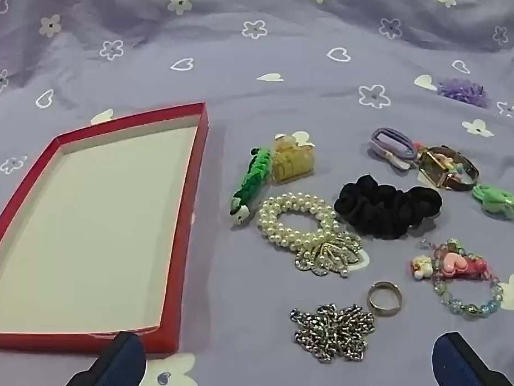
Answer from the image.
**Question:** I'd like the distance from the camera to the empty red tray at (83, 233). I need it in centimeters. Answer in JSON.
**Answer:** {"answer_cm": 27.2}

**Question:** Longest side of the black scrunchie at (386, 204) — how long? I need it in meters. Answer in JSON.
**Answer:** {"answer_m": 0.077}

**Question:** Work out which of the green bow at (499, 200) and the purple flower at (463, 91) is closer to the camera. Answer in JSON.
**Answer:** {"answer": "green bow"}

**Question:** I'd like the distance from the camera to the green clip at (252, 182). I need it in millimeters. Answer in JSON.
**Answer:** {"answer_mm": 274}

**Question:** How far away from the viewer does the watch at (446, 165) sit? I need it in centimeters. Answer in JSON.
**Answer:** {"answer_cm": 30.3}

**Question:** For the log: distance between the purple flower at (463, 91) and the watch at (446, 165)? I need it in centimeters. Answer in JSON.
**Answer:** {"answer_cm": 19.7}

